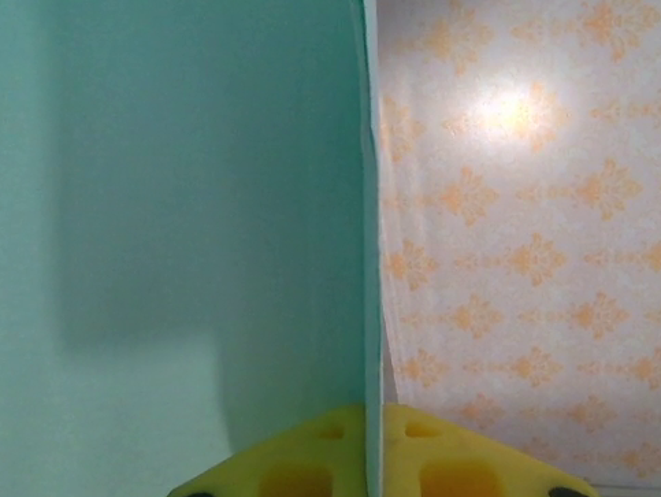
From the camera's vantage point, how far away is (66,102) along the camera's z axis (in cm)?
12.4

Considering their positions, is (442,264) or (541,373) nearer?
(442,264)

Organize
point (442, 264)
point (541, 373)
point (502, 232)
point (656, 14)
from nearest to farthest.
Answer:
point (656, 14)
point (502, 232)
point (442, 264)
point (541, 373)

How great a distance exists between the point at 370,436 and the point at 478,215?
1.468 ft

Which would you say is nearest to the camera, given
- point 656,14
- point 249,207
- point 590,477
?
point 249,207

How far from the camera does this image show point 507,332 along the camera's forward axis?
0.560m

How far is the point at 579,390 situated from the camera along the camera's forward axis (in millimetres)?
580

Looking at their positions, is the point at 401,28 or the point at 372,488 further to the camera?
the point at 401,28

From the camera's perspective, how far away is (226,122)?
0.118 meters

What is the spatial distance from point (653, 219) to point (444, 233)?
0.622ft

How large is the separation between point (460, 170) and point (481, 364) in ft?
0.780

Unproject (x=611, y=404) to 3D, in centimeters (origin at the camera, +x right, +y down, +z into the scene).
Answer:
(31.5, 17.6, 58.1)

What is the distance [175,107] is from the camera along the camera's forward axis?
0.121 m

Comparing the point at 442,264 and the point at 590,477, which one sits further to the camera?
the point at 590,477

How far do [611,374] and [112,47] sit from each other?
589 millimetres

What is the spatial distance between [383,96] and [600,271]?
0.877 ft

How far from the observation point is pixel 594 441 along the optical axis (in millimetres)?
615

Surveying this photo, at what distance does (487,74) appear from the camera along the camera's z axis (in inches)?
16.80

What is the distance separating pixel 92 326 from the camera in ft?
0.419

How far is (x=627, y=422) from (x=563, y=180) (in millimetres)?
319

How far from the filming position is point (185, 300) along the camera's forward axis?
12.3 centimetres

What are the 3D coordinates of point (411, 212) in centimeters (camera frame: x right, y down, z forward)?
(7.8, -3.4, 51.1)

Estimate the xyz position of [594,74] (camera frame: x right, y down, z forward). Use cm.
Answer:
(21.2, -14.0, 40.7)
